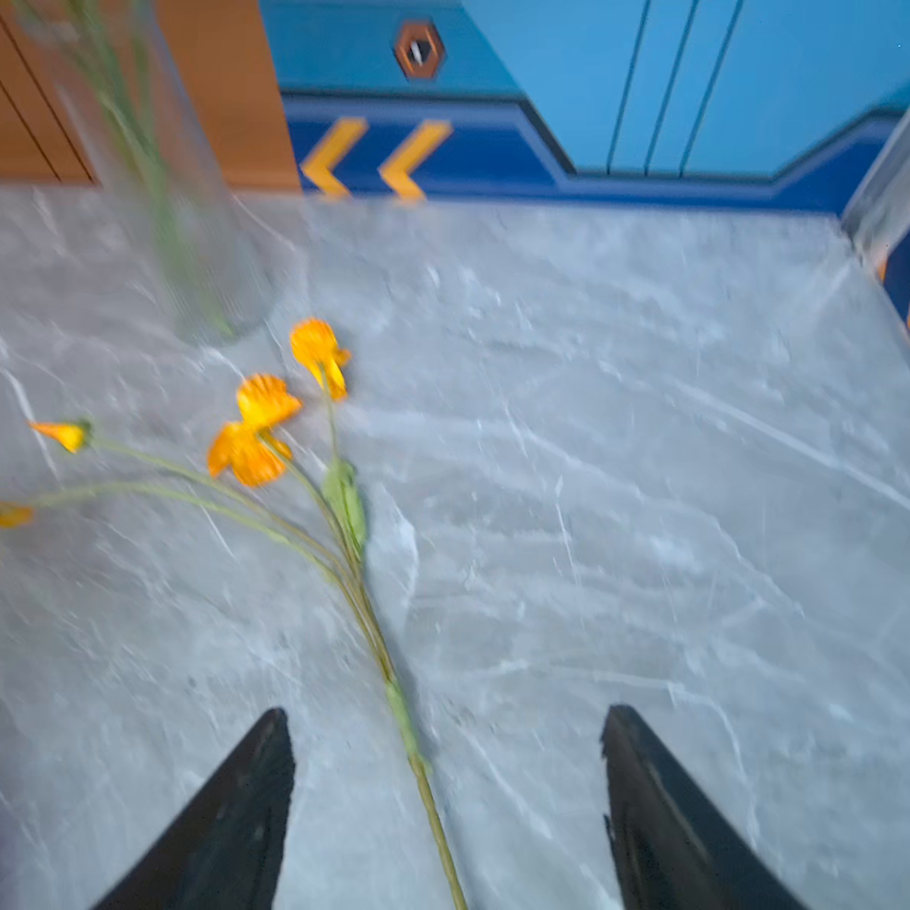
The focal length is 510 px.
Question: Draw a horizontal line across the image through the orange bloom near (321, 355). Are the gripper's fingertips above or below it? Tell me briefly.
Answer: In the image, the gripper's fingertips are below the orange bloom near (321, 355).

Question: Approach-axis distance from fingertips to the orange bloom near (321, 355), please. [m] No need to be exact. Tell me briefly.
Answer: About 0.29 m, forward only.

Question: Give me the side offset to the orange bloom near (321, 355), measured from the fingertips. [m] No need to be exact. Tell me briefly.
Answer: 0.09 m left, roughly.

